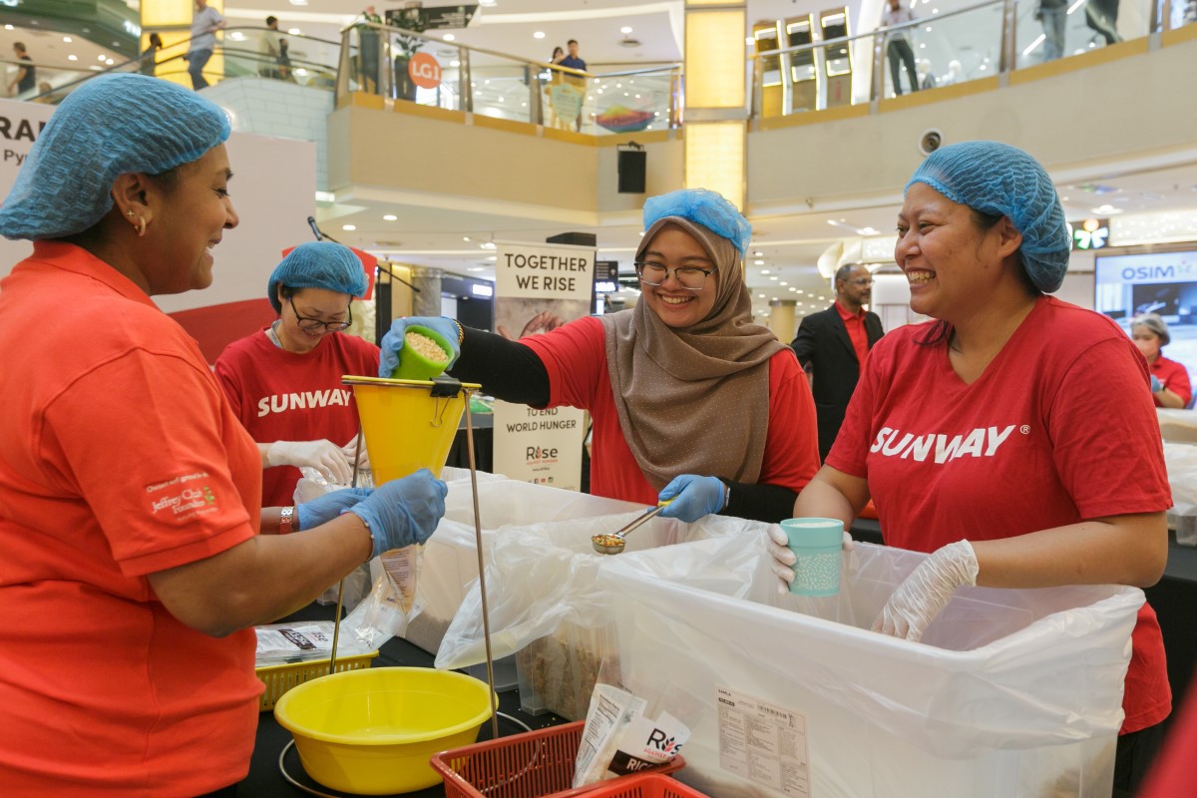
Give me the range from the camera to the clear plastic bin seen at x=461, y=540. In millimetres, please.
2360
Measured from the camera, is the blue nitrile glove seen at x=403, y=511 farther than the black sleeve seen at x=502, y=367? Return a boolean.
False
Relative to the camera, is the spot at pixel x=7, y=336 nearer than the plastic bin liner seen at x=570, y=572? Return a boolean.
True
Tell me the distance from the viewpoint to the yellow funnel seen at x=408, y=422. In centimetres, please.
191.0
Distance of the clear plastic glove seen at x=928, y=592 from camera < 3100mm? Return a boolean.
True
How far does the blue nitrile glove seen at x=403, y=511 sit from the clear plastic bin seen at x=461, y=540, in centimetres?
55.7
